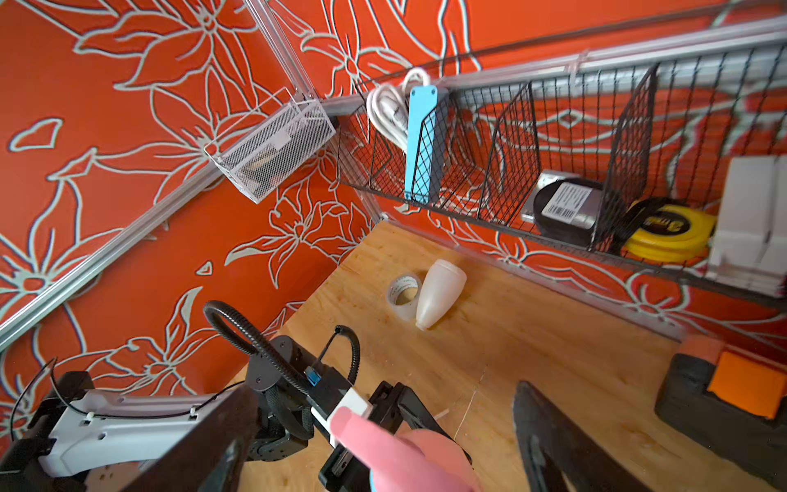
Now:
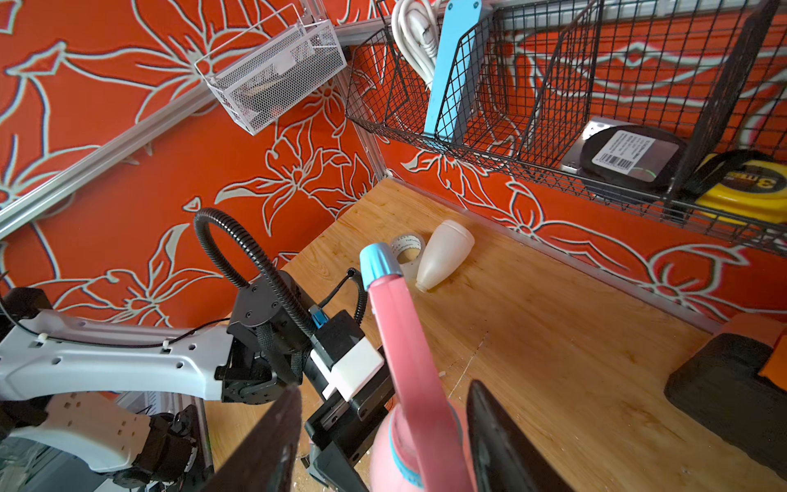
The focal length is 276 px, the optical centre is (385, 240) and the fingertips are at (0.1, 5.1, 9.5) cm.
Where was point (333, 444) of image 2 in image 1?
[343, 488]
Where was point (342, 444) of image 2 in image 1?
[353, 488]
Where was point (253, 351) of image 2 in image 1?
[266, 411]
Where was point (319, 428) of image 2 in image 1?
[331, 475]
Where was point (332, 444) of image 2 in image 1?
[343, 488]
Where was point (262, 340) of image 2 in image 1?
[271, 402]
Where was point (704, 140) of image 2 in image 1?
[626, 192]
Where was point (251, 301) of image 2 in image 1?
[260, 367]
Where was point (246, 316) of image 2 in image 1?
[257, 381]
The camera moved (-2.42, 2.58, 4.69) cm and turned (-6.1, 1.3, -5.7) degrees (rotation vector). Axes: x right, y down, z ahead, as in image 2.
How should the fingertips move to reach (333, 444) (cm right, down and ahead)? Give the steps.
Same point in image 1: (343, 488)
Lens distortion: small, but non-square pixels can throw off triangulation
Depth by eye ≈ 20.9 cm
Right of the camera ≈ -3.9 cm
Down from the camera ≈ 14.5 cm
From the fingertips = (right, down, depth) - fingertips = (-3.9, 14.5, 20.9) - (0.1, 5.1, 9.5) = (-4.0, 9.4, 11.4) cm
Is that point where the fingertips would close? no
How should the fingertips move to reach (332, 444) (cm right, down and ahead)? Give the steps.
Same point in image 1: (343, 488)
Lens distortion: small, but non-square pixels can throw off triangulation
Depth by eye ≈ 20.9 cm
Right of the camera ≈ -4.0 cm
Down from the camera ≈ 14.5 cm
From the fingertips = (right, down, depth) - fingertips = (-4.0, 14.5, 20.9) - (0.1, 5.1, 9.5) = (-4.1, 9.4, 11.4) cm
Is that point where the fingertips would close? no
